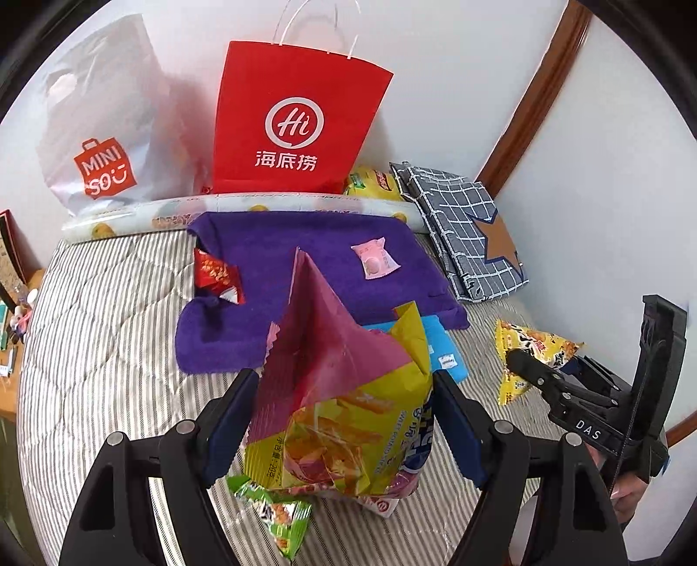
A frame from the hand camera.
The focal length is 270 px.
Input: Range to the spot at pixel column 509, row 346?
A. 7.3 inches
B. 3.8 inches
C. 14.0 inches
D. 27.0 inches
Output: A
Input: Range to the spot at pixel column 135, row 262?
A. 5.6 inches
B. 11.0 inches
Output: B
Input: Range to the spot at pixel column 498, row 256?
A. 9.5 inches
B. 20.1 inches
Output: B
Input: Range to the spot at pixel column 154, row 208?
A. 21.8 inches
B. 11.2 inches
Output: B
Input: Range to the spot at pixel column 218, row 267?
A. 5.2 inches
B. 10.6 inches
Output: B
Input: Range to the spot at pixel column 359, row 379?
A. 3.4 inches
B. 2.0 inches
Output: A
